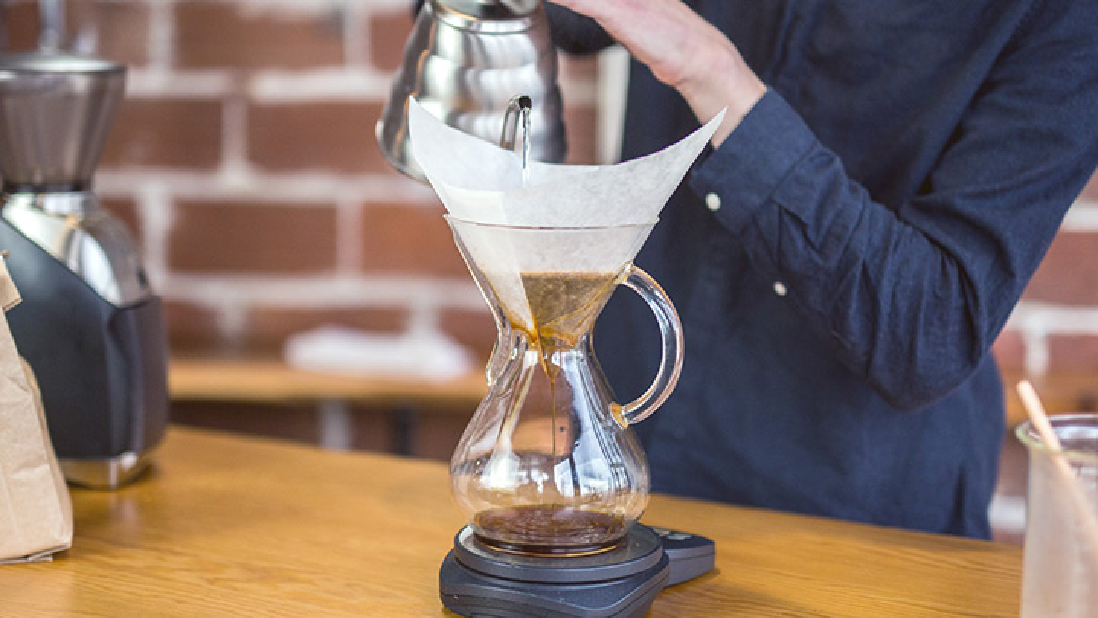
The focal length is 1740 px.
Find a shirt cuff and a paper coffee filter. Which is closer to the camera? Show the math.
Shirt cuff: pixel (752, 160), depth ≈ 138.6 cm
Paper coffee filter: pixel (546, 183), depth ≈ 107.1 cm
Compare the depths: 107.1 < 138.6
Answer: paper coffee filter
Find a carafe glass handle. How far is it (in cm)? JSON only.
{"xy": [668, 341], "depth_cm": 115.8}
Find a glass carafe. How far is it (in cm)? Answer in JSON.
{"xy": [557, 391], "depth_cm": 114.9}
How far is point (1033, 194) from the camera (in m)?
1.382
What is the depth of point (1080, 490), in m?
1.011
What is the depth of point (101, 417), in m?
1.399
